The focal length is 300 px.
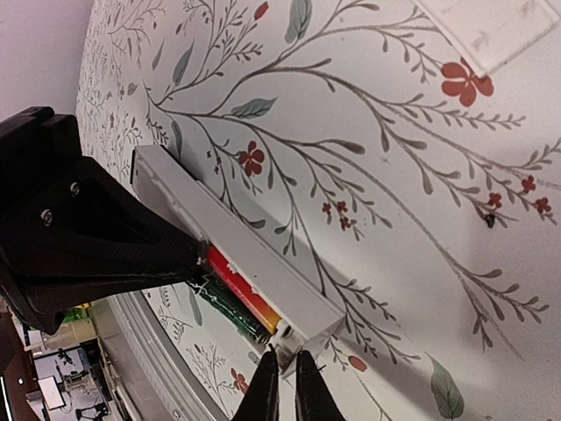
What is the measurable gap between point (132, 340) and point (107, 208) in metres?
0.295

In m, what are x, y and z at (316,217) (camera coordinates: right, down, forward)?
(0.012, 0.003, 0.105)

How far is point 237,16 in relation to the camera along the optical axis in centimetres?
12.1

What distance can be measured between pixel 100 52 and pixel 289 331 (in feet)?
1.445

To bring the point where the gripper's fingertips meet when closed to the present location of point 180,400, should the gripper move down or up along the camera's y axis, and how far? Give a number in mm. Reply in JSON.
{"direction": "down", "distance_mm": 146}

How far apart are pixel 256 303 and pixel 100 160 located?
0.346 metres

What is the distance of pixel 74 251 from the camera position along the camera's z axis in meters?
0.090

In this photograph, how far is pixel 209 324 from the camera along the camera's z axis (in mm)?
174

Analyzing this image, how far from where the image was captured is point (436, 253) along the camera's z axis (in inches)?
2.99

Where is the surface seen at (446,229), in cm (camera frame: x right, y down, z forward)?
(4.5, 0.6, 7.3)

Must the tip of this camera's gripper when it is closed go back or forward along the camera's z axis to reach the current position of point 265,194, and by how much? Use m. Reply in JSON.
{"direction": "forward", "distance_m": 0.029}

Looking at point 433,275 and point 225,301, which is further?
point 225,301

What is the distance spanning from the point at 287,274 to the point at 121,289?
6.8 centimetres

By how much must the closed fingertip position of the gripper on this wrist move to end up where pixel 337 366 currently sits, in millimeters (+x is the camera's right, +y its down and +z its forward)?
(21, 10, 12)

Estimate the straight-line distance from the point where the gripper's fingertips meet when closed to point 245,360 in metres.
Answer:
0.069

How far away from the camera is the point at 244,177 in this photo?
13.0cm

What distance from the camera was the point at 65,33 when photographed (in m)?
0.438

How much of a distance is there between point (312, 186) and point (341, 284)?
3.6 cm

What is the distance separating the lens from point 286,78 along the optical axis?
4.19 inches

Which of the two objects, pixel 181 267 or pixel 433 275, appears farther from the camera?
pixel 181 267

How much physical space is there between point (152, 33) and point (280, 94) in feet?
0.526

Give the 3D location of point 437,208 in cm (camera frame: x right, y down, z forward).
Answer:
(4.3, 0.0, 7.5)

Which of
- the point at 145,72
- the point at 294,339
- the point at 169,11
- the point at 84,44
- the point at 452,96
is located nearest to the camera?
the point at 452,96

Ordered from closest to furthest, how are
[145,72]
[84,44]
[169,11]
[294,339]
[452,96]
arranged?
[452,96]
[294,339]
[169,11]
[145,72]
[84,44]

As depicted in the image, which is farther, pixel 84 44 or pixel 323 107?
pixel 84 44

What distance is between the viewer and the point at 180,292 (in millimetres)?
198

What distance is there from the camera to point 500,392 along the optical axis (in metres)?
0.061
